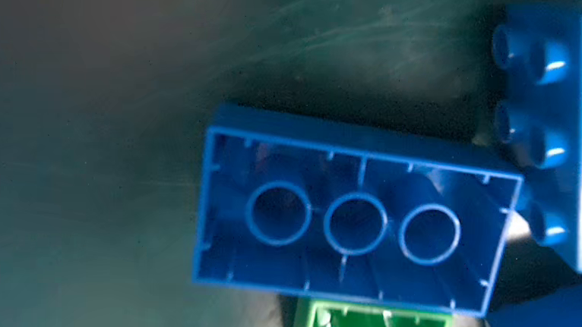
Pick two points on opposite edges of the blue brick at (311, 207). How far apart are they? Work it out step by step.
Actual size ~ 6.4 cm
Endpoints: (202, 192), (504, 235)
Size in the image = sqrt((504 - 202)**2 + (235 - 192)**2) = 305 px
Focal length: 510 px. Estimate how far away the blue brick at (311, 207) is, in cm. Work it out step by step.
Distance = focal length * actual size / size in the image = 510 * 6.4 / 305 = 10.7 cm
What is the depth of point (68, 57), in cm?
11.3
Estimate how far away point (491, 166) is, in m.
0.107
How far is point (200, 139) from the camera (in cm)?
12.0
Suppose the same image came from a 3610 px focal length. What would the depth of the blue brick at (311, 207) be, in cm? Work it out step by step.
Distance = focal length * actual size / size in the image = 3610 * 6.4 / 305 = 75.8 cm
